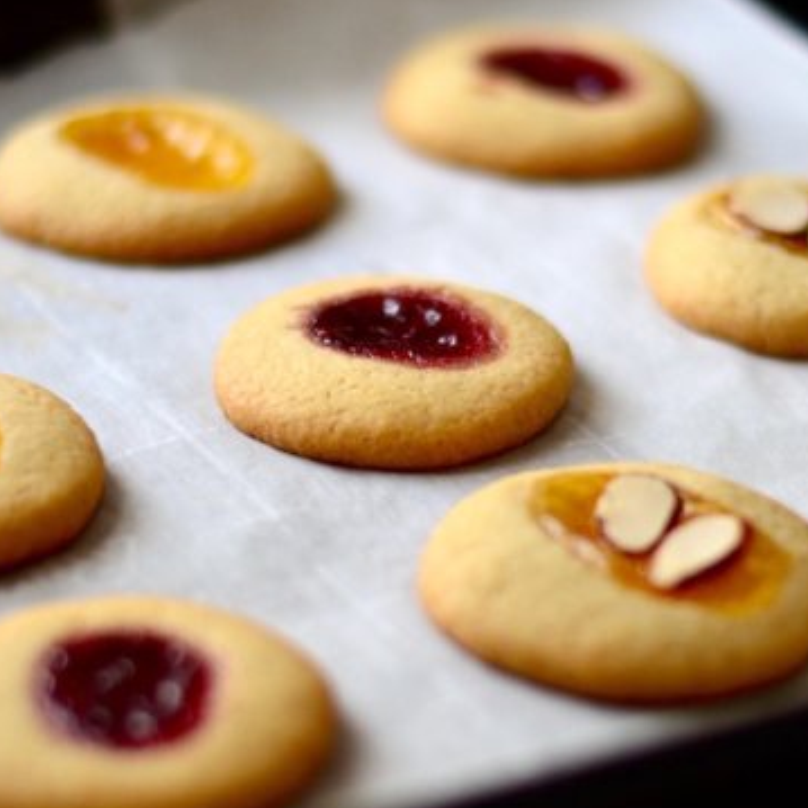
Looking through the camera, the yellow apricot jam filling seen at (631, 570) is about 0.429 meters away.
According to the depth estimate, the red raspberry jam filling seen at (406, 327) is 0.491 meters from the camera.
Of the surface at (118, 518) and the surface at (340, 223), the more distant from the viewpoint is the surface at (340, 223).
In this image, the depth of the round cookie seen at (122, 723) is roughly 0.400 meters.
